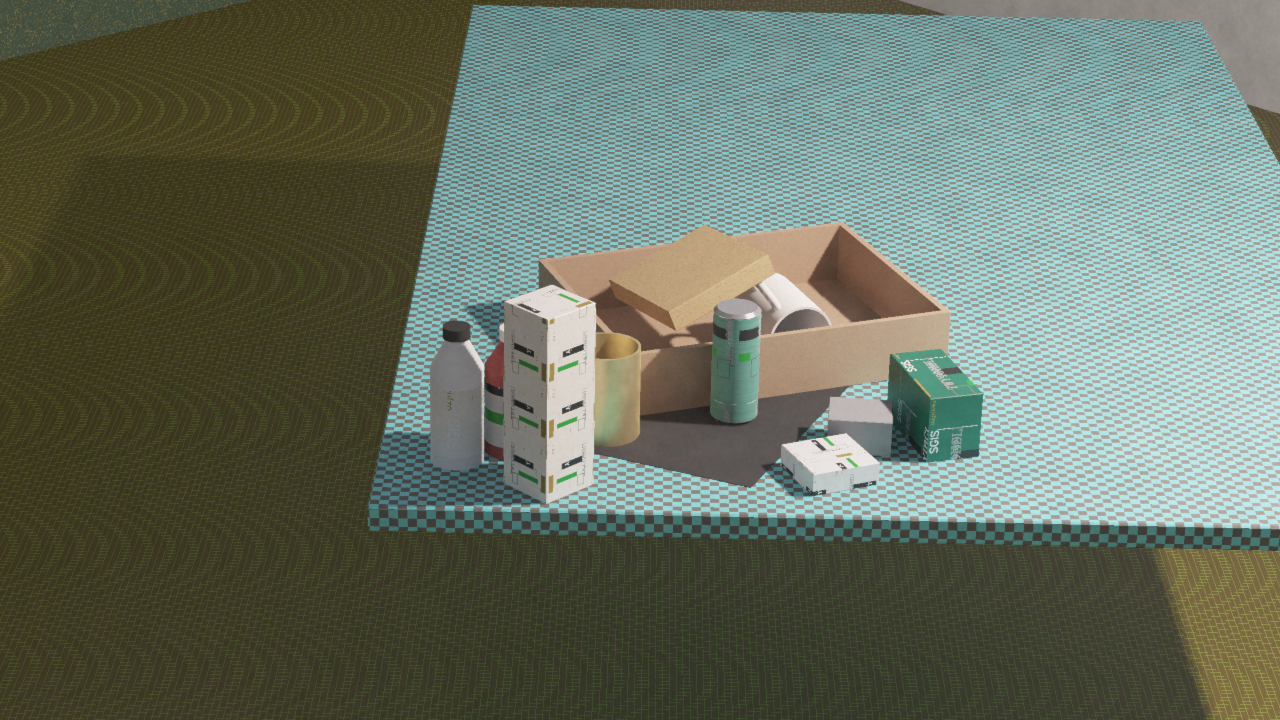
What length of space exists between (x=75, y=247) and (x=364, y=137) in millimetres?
801

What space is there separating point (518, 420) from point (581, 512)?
11.7 centimetres

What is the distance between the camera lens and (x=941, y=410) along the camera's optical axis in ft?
10.34

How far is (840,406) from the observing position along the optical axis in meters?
3.21

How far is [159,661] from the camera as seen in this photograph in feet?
13.35

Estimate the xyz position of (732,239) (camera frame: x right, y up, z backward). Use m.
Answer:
(0.108, 0.141, -3.408)

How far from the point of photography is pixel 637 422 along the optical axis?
3208 mm

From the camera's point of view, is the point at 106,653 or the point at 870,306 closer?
the point at 870,306

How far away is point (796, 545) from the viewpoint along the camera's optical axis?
14.516ft

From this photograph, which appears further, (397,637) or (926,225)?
(397,637)

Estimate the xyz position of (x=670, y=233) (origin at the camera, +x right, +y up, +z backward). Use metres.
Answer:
(0.040, 0.164, -3.779)

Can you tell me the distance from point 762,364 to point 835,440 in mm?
178

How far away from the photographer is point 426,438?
126.20 inches

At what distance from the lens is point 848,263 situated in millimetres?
3601

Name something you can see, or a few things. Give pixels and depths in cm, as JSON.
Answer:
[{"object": "bottle", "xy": [457, 401], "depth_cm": 310.1}, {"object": "can", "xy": [735, 361], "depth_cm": 321.4}]

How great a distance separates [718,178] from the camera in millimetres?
3969

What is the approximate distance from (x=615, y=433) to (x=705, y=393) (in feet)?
0.49
